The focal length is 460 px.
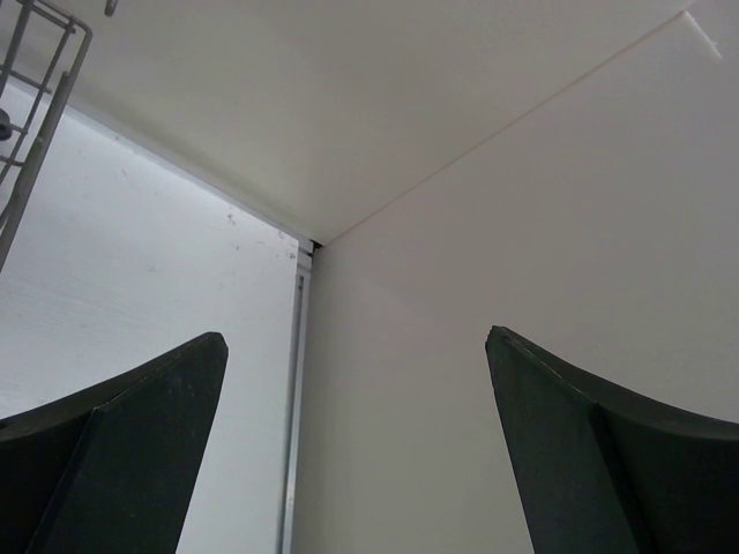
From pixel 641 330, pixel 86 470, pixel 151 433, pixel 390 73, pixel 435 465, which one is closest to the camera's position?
pixel 86 470

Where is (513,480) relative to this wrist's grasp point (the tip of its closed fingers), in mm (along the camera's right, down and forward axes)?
(123, 148, 230)

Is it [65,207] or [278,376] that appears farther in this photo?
[278,376]

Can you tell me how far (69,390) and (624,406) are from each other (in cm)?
43.0

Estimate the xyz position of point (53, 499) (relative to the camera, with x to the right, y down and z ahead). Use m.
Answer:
(-0.049, 0.034, 0.069)

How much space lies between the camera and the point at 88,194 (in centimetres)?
46.0

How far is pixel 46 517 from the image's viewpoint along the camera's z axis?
0.068 meters

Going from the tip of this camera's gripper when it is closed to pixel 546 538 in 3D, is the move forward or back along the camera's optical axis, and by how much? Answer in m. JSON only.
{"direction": "back", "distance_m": 0.048}

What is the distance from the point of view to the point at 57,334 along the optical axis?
390 mm

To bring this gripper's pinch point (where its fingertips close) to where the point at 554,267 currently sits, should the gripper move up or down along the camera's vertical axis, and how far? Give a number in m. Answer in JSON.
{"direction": "up", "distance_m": 0.032}

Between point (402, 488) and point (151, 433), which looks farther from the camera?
point (402, 488)

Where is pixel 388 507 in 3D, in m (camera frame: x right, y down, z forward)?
(0.017, 0.225, 0.450)

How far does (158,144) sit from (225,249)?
147mm

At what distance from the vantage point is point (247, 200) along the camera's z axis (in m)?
0.619

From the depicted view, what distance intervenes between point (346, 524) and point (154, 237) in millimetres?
371

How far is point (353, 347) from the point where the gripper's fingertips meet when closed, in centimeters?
43.2

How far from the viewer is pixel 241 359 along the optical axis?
0.520m

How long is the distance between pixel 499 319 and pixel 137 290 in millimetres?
363

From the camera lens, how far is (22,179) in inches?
10.26

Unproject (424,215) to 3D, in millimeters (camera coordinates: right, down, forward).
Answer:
(67, -82, 579)

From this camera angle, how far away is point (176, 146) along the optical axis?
54.8 cm

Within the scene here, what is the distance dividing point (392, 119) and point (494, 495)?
400 mm

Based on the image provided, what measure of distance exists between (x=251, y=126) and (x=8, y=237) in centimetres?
32.8

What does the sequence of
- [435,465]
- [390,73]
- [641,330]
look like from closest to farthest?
[641,330], [435,465], [390,73]

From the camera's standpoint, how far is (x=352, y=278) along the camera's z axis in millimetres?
634

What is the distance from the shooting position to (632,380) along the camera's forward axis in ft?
1.135
